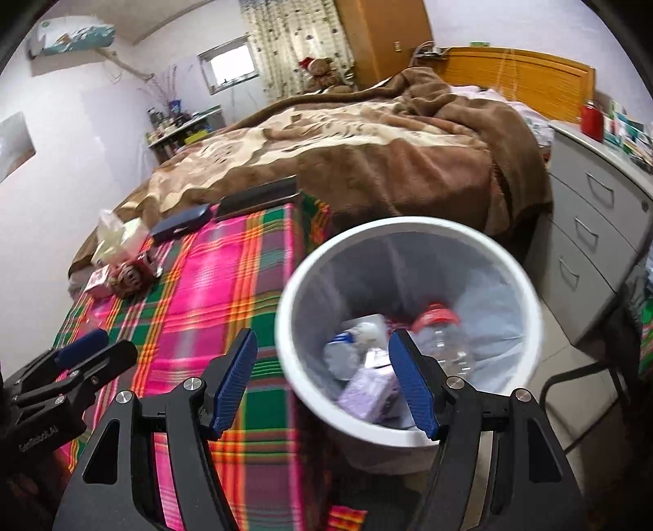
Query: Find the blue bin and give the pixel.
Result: not found
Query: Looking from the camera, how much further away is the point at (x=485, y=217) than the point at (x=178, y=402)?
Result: 0.496m
